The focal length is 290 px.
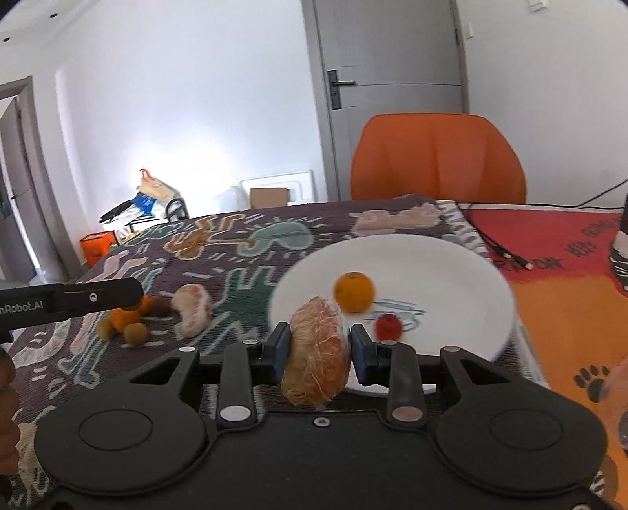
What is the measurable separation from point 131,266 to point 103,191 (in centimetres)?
220.4

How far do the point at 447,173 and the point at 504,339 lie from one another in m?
0.66

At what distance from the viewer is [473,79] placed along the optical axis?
1.22 metres

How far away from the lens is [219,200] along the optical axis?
166.8cm

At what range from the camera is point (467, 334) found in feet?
0.68

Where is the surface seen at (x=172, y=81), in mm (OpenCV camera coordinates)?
(-974, -1159, 1465)

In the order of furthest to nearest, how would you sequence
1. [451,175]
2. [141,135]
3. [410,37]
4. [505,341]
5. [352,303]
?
[141,135] → [410,37] → [451,175] → [352,303] → [505,341]

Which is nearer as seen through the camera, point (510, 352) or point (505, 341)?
point (505, 341)

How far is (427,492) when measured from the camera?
34mm

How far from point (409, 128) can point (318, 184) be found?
107.7 centimetres

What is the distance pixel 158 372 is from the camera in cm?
7.4

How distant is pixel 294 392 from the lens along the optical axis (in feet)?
0.35

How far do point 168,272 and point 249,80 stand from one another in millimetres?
1532

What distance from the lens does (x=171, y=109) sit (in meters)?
1.56

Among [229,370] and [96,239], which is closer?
[229,370]

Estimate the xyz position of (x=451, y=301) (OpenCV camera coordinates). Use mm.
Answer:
(119, 39, 250)

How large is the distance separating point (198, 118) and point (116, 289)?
1850 mm

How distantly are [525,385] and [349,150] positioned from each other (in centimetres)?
170.2

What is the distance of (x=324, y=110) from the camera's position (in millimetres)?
1516

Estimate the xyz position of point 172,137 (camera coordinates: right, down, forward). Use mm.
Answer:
(-1010, -818, 1667)

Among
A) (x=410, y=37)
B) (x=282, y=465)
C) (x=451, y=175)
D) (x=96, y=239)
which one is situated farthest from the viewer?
(x=96, y=239)

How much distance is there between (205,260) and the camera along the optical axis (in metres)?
0.41

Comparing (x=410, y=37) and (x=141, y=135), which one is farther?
(x=141, y=135)
